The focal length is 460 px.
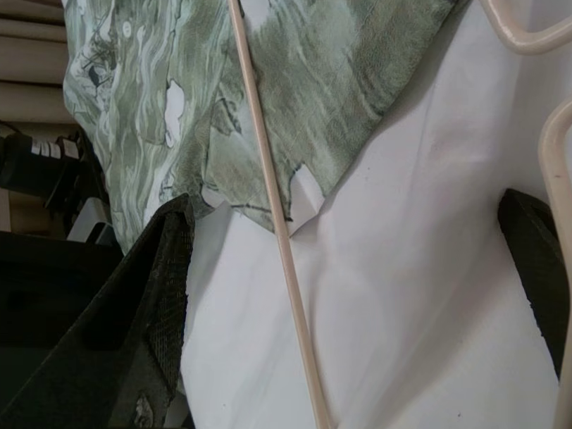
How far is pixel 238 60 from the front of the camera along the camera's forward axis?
179 mm

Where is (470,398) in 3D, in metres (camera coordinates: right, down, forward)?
(0.040, 0.040, 0.094)

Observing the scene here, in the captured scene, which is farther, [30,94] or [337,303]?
[30,94]

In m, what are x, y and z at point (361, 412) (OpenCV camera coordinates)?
(0.022, 0.056, 0.126)

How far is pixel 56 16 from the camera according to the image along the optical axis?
112.4 cm

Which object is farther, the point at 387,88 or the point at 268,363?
the point at 268,363

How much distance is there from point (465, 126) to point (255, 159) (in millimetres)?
92

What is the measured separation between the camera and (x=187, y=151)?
223mm

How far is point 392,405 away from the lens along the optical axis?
115 mm

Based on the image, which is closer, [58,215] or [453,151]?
[453,151]

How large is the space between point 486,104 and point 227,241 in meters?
0.146

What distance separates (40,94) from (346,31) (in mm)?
1277

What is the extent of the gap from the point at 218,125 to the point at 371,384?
0.121 metres

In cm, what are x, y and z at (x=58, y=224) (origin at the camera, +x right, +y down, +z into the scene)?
(-33.3, 1.5, 69.3)

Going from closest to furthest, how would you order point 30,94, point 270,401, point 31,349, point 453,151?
point 453,151
point 270,401
point 31,349
point 30,94

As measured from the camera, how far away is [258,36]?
166 millimetres

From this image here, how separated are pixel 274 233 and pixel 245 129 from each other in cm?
4.2

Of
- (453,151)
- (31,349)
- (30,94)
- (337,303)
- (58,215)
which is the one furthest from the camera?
(30,94)

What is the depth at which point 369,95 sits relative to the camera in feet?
0.387

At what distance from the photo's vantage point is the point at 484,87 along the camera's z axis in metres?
0.090

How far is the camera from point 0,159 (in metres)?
0.654

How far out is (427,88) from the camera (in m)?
0.105

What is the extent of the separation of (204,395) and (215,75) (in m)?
0.180
